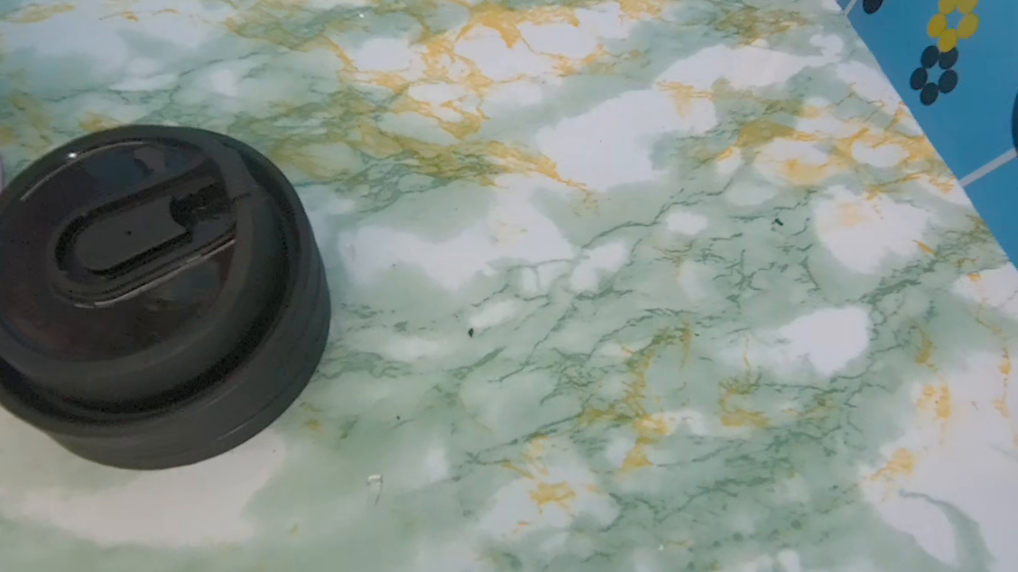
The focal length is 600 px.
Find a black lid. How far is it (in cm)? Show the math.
Position in the image: (144, 290)
Endpoints: (144, 126), (144, 465)
Size in pixels = 465 - 126 = 339 px
True size ≈ 8.7 cm
Distance from the camera = focal length × true size / size in pixels = 600 × 8.7 / 339 = 15.4 cm
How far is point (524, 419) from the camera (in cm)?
19.3
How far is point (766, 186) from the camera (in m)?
0.270
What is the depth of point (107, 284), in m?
0.149
